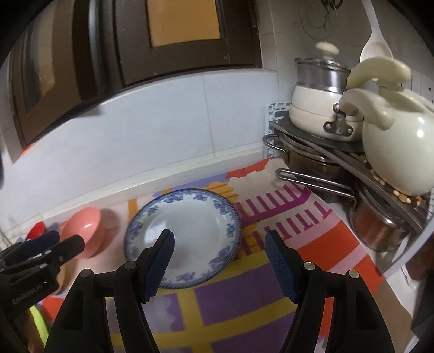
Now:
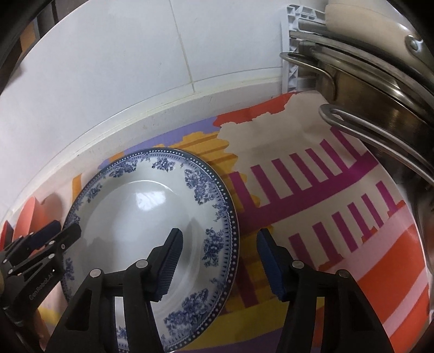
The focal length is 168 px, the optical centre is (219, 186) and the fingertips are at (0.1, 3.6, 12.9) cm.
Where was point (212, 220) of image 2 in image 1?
[229, 220]
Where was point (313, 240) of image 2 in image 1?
[276, 229]
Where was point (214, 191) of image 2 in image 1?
[229, 209]
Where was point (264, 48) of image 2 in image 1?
[255, 131]
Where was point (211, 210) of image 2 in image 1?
[228, 216]
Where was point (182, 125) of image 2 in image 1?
[208, 176]
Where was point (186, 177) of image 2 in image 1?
[214, 203]
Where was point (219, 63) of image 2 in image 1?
[229, 141]
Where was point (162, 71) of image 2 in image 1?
[198, 144]
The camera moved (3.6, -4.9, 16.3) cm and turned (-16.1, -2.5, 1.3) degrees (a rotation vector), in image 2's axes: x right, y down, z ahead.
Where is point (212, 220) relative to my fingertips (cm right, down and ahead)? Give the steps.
Same point in image 1: (229, 220)
Lens distortion: small
Corrected for the turn = (229, 220) rotated by (16.1, 2.5, -1.3) degrees = (236, 172)
Parallax in y = 172 - 220 = -48 px
Pixels from centre = 172 - 186 = -14 px
Depth = (focal length * move down - pixels from centre * move ahead) / parallax = (168 * (-4.9) - (-14) * 16.3) / (-48) = (-823.2 - (-228.2)) / (-48) = -595 / (-48) = 12.4 cm
Right of the camera = (x - centre x) * depth / focal length = (212 - 219) * 12.4 / 168 = -0.5 cm
Down from the camera = (y - centre y) * depth / focal length = (220 - 186) * 12.4 / 168 = 2.5 cm
From the fingertips = (right, down, depth) - fingertips = (-0.5, 2.5, 12.4) - (0.1, 3.6, 12.9) = (-0.6, -1.1, -0.5) cm
Would closing now pinch that exact spot? maybe
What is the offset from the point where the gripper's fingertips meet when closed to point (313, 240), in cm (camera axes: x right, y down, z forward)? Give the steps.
Same point in image 1: (276, 229)
Lens distortion: too large to triangulate
Depth ~ 11.1 cm
Right of the camera ~ 7.4 cm
Down from the camera ~ 4.2 cm
From the fingertips = (right, down, depth) - fingertips = (7.4, 4.2, 11.1) - (0.1, 3.6, 12.9) = (7.3, 0.6, -1.8) cm
Would closing now pinch that exact spot? no
